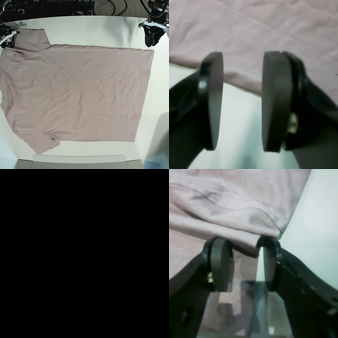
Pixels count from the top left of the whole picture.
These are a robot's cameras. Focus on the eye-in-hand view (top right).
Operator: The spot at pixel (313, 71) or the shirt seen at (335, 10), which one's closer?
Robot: spot at pixel (313, 71)
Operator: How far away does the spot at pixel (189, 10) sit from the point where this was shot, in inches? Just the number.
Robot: 8.1
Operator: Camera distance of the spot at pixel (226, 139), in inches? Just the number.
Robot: 7.2
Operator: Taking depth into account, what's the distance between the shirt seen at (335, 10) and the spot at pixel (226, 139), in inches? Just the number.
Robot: 8.4
